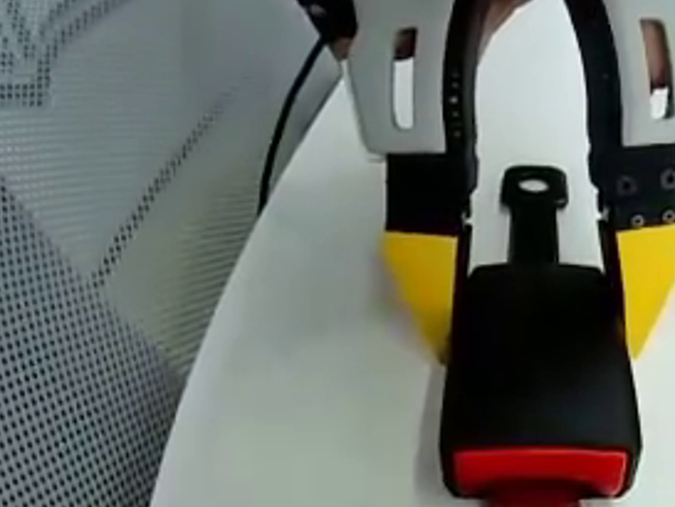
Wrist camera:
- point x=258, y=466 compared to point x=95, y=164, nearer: Point x=258, y=466.
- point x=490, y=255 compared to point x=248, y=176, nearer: Point x=490, y=255.
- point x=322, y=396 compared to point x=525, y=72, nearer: Point x=322, y=396.
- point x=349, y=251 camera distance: 224 mm.
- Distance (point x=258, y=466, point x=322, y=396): 32 mm.
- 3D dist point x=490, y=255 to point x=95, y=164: 174 mm.
